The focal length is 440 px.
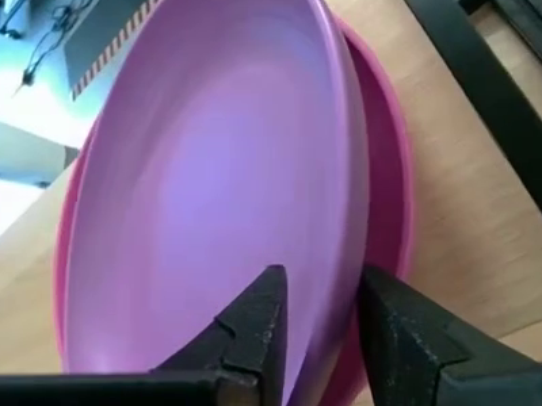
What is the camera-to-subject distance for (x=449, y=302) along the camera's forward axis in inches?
5.41

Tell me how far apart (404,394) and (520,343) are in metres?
0.219

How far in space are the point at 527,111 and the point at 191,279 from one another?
0.137 metres

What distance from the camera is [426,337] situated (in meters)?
0.067

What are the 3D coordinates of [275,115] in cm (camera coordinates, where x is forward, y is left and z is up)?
(16.3, -0.2, 3.2)

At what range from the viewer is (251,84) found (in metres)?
0.178

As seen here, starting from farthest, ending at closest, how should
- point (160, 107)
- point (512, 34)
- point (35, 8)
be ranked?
1. point (35, 8)
2. point (512, 34)
3. point (160, 107)

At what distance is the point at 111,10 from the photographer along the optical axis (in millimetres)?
2561

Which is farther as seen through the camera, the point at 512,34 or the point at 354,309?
the point at 512,34

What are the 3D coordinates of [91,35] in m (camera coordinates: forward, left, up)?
(2.648, 1.071, 1.000)

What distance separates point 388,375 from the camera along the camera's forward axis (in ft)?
0.260

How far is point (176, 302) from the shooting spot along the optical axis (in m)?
0.190

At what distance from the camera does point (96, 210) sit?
231 mm

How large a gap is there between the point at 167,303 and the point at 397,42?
5.71 inches

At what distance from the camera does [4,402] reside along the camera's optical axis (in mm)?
35

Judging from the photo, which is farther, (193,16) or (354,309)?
(193,16)

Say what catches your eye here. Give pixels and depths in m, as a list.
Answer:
- magenta plate (382,207): 0.125 m

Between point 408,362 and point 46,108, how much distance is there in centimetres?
316.2
